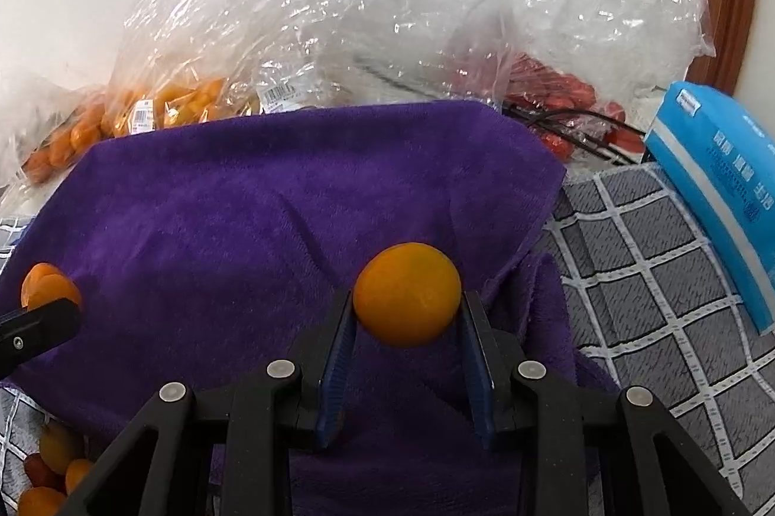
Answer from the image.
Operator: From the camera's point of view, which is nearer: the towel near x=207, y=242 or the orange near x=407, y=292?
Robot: The orange is nearer the lens.
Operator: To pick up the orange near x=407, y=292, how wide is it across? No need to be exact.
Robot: Close to 0.03 m.
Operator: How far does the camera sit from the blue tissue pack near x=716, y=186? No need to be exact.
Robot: About 0.15 m.
